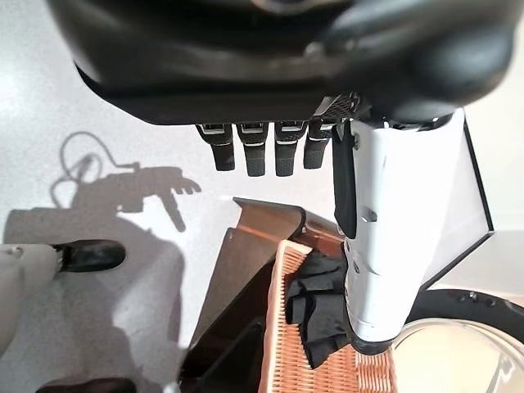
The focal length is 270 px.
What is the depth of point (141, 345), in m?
0.577
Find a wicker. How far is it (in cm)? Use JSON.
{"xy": [350, 372], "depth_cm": 36.2}
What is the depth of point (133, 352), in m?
0.569
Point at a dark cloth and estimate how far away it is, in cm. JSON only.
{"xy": [315, 299], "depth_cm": 30.8}
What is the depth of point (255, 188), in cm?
76.8
